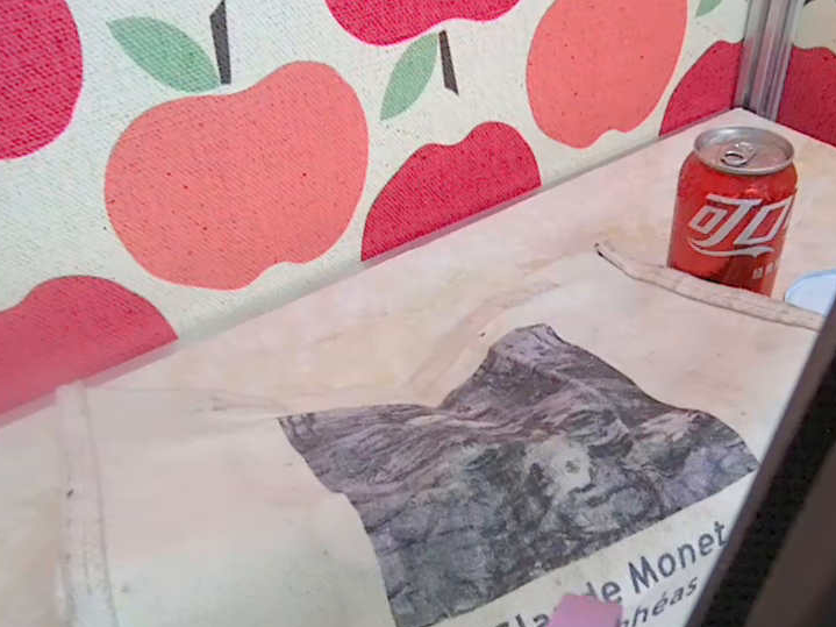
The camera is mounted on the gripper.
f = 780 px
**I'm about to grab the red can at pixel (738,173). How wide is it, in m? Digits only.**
0.063

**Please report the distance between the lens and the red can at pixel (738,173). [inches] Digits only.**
16.6

